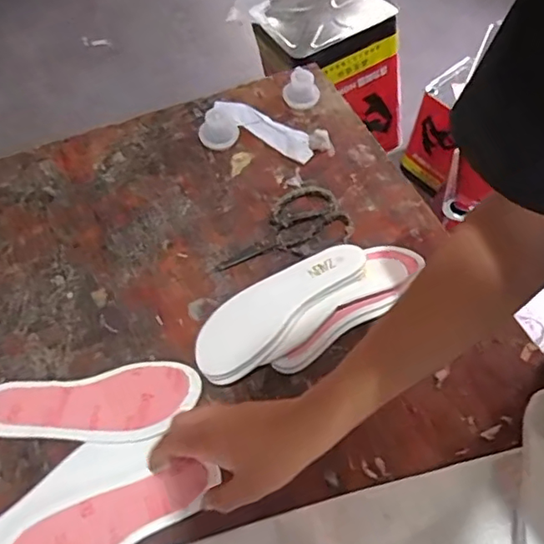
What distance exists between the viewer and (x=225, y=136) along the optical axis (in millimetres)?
754

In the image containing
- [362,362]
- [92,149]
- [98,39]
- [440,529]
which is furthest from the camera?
[98,39]

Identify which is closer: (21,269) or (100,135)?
(21,269)

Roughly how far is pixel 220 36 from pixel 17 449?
1.96 m

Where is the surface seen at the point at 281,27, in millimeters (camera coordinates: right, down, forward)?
(19, -480, 1040)

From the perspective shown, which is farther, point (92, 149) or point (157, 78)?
point (157, 78)

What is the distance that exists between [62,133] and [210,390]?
5.557 feet

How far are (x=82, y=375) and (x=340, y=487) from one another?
0.965 feet

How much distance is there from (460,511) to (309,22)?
0.87 meters

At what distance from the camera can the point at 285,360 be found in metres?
0.61

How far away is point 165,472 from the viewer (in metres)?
0.54

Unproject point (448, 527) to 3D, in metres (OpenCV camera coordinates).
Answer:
(0.168, 0.240, 0.533)

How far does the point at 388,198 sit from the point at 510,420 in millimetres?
314

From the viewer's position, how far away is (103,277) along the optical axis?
668 millimetres

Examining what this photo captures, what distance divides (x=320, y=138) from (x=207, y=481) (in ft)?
1.54

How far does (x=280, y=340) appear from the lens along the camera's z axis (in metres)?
0.60

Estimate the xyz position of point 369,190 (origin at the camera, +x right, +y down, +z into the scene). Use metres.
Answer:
(0.135, -0.115, 0.744)

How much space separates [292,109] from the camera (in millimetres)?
810

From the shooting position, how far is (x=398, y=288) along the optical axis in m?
0.63

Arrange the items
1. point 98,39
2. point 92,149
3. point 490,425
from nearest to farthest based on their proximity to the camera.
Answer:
point 490,425 < point 92,149 < point 98,39

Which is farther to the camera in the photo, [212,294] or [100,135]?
[100,135]

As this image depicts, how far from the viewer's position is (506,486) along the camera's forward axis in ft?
1.82

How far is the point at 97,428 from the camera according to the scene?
0.57 metres
